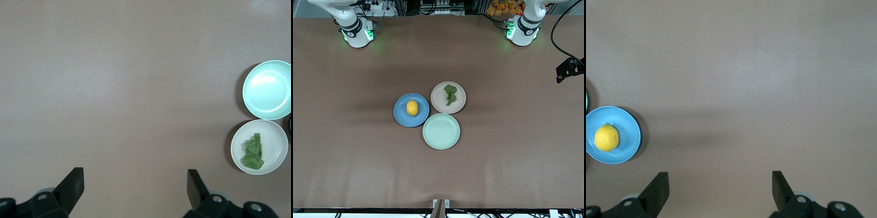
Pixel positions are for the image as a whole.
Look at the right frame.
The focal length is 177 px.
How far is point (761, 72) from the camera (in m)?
0.59
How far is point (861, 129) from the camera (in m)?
0.61
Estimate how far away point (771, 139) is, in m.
0.61
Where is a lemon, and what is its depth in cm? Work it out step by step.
Position in the image: (606, 137)
Endpoints: (598, 129), (615, 147)
Apparent size = √((615 − 598)² + (147 − 129)²) = 25 px
True size ≈ 7.6 cm
Distance from the camera = focal length × true size / apparent size = 177 × 7.6 / 25 = 53.8 cm
